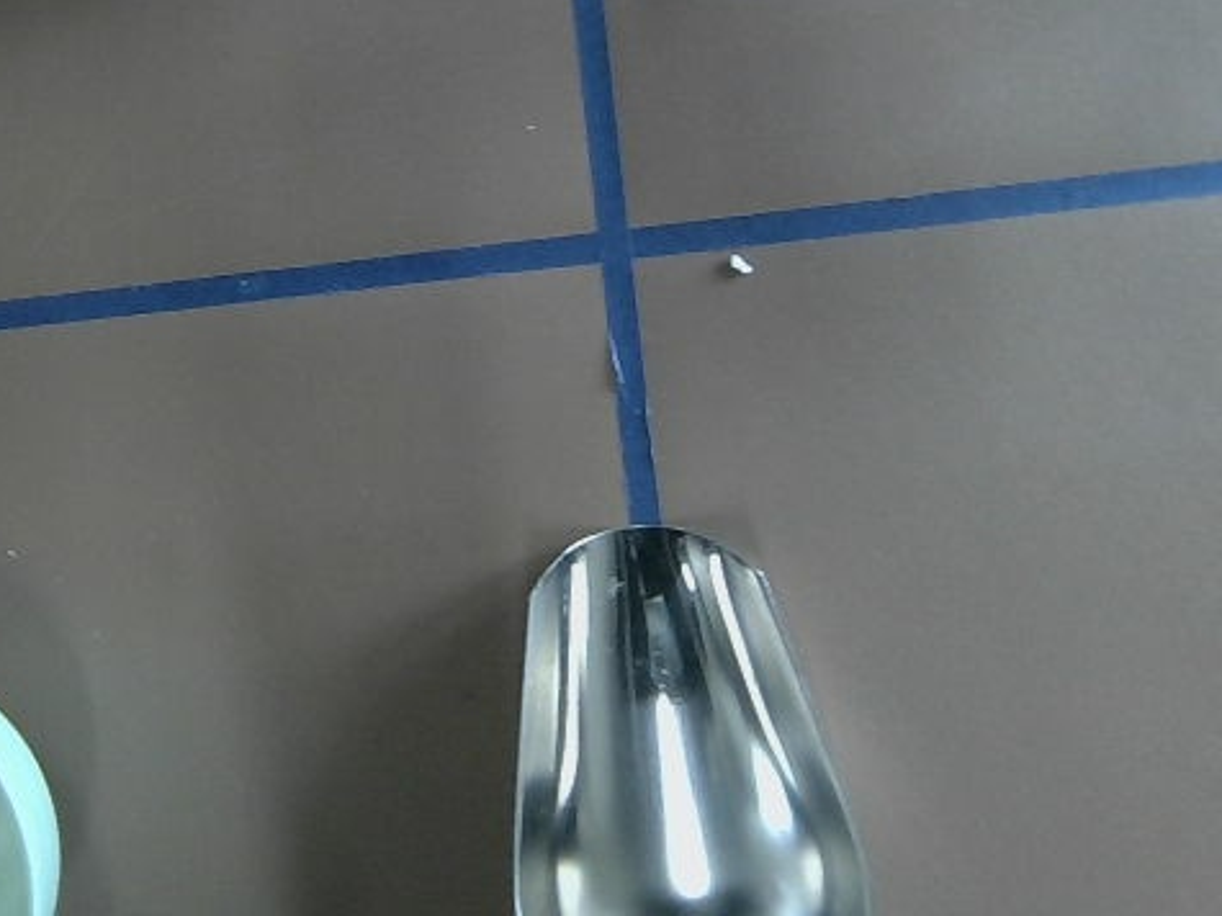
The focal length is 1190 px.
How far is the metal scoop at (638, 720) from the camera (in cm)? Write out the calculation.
Actual size ~ 8.5 cm
Opposite edges: (520, 720), (814, 720)
Size in the image = 814 - 520 = 294 px
Distance from the camera = focal length * actual size / size in the image = 1190 * 8.5 / 294 = 34.4 cm
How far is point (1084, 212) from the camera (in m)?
0.363
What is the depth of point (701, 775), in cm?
34.4
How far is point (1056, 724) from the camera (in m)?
0.357
